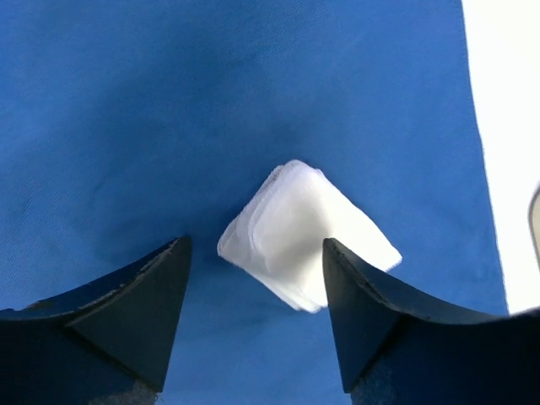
estimated depth of pixel (338, 160): 15.7 cm
estimated depth of pixel (190, 326): 16.7 cm
estimated depth of pixel (137, 348): 9.0 cm
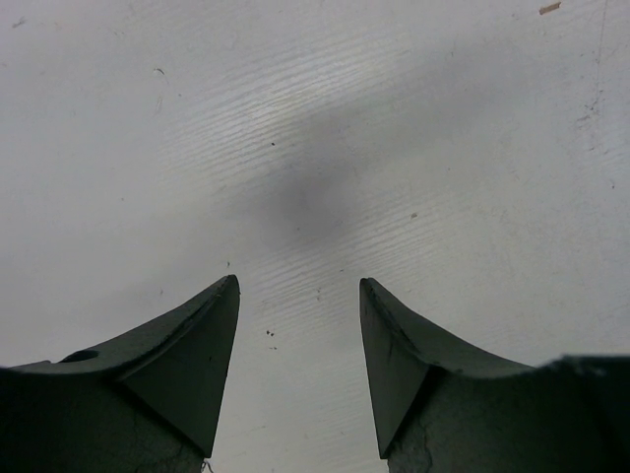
estimated depth of pixel (59, 49): 19.8 cm
estimated depth of pixel (566, 107): 20.3 cm
estimated depth of pixel (214, 378): 11.4 cm
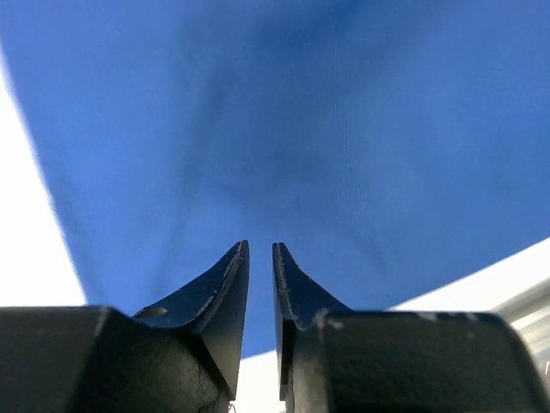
estimated depth of pixel (218, 272): 10.4 cm
estimated depth of pixel (70, 378): 2.9 cm
estimated depth of pixel (218, 249): 23.3 cm
